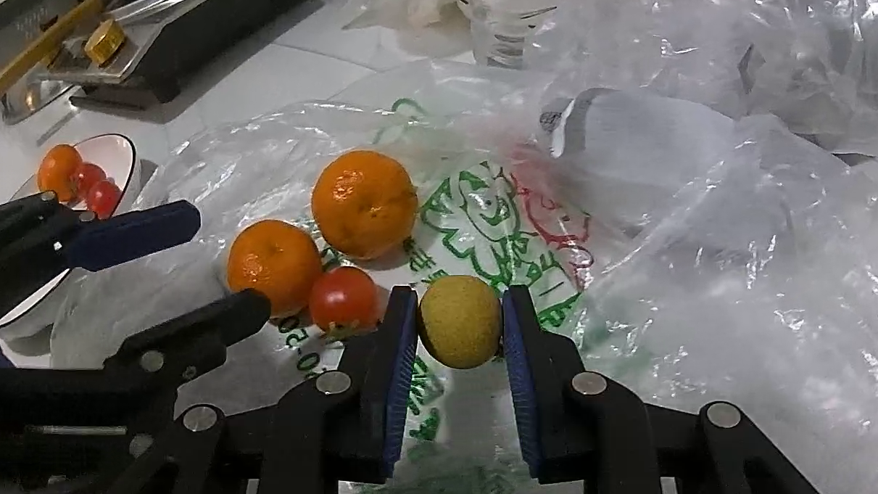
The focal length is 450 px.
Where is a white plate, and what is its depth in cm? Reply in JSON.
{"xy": [112, 153], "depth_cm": 25.5}
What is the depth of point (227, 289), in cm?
18.6
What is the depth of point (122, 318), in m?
0.163
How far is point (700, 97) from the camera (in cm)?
14.1
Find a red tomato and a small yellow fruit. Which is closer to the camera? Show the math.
Red tomato: at (341, 300), depth ≈ 15.5 cm
Small yellow fruit: at (458, 307), depth ≈ 11.4 cm
Compare the depths: 11.4 < 15.5
Closer: small yellow fruit
